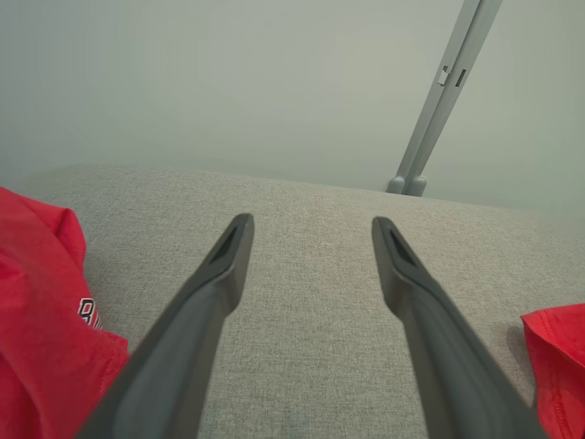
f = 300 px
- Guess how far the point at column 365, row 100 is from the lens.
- ~22 inches
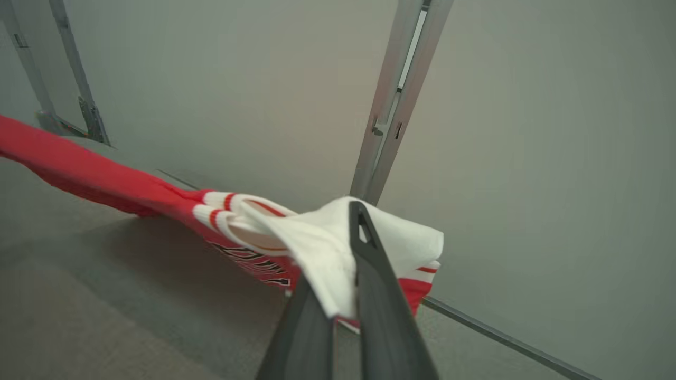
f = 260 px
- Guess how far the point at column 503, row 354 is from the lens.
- ~12 inches
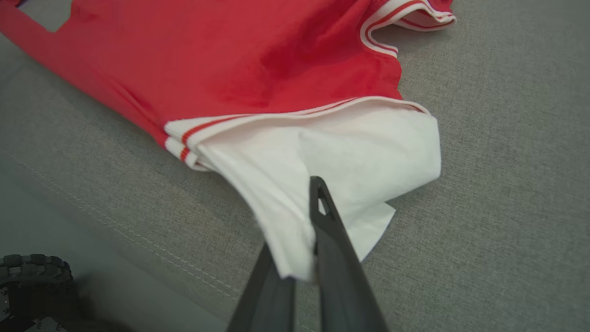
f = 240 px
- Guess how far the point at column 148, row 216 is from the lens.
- ~7 inches
